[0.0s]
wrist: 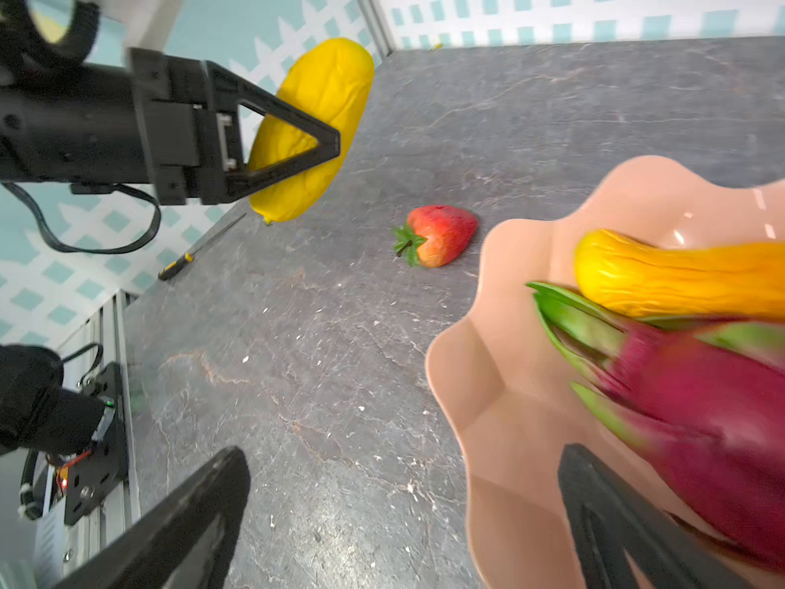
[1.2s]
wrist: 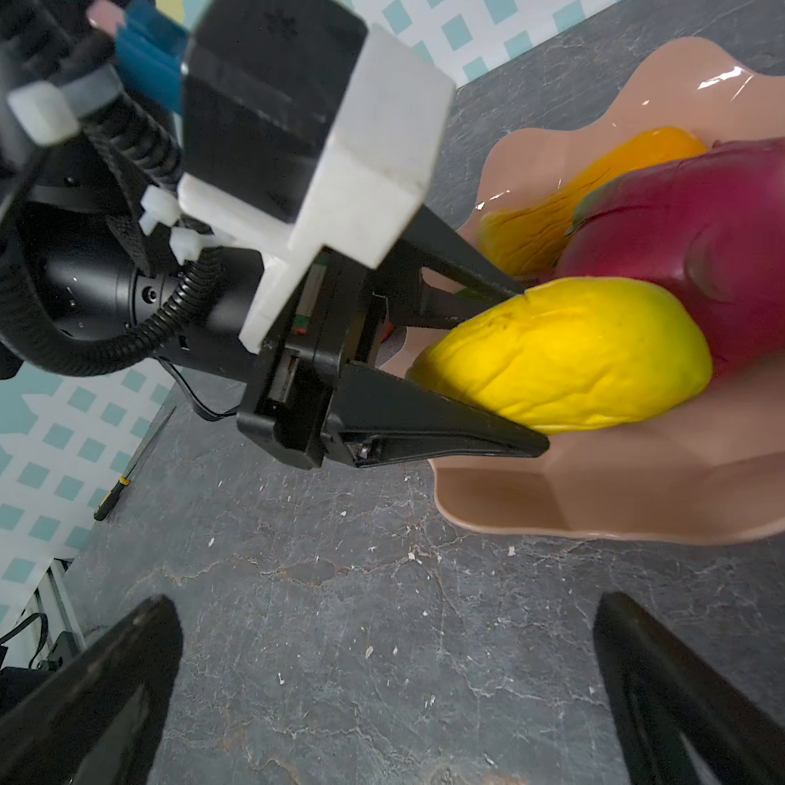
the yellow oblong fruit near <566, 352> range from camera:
135 millimeters.
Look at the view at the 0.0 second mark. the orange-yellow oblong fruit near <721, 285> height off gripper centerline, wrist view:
Up 10 millimeters.
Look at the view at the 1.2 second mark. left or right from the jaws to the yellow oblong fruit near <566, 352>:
Right.
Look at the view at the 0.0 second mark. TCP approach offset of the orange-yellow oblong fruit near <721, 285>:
85 millimeters.
